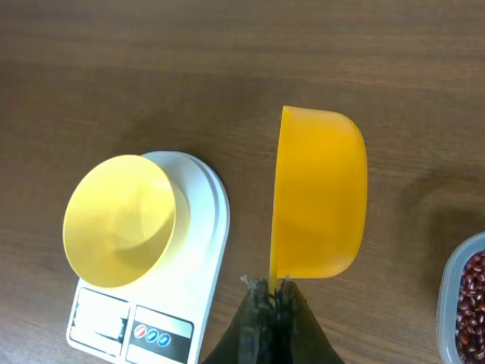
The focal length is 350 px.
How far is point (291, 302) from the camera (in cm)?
7.7
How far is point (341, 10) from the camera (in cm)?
41.4
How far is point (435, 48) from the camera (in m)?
0.371
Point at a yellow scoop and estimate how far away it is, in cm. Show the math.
Location: (315, 191)
Endpoints: (315, 277), (326, 111)
Apparent size = √((326 - 315)² + (277 - 111)²) = 166 px
Actual size ≈ 5.2 cm
Distance from the camera = focal length × actual size / apparent size = 350 × 5.2 / 166 = 11.0 cm
